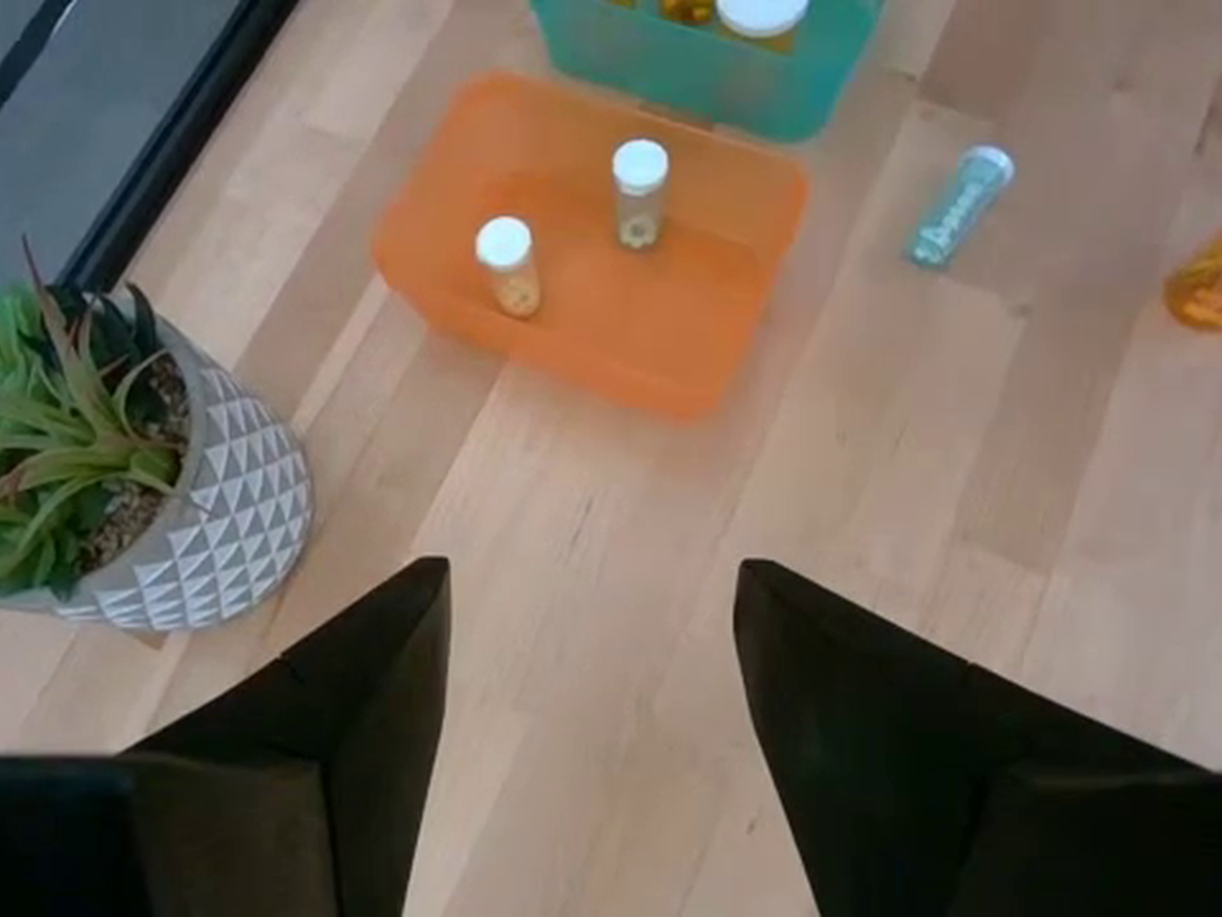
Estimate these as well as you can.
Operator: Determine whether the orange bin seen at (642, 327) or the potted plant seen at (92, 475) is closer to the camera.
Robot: the potted plant
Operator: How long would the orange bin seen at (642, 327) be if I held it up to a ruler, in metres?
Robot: around 0.192 metres
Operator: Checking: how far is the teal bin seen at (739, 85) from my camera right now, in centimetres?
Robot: around 43.6 centimetres
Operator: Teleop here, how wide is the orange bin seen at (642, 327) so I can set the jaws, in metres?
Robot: around 0.134 metres
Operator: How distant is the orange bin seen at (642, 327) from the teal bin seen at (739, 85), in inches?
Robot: around 5.4 inches
